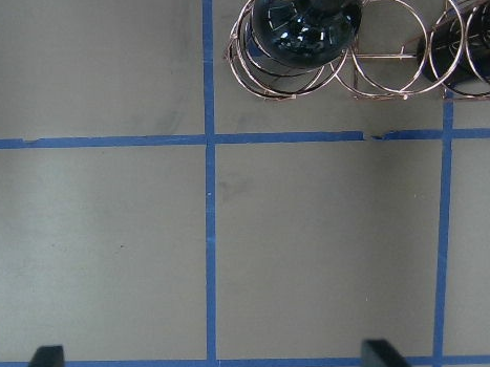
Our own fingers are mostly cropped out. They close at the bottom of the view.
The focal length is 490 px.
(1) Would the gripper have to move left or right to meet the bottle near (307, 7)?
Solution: right
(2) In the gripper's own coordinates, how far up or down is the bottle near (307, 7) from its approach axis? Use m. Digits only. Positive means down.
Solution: -0.145
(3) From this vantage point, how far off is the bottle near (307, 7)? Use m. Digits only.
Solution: 0.284
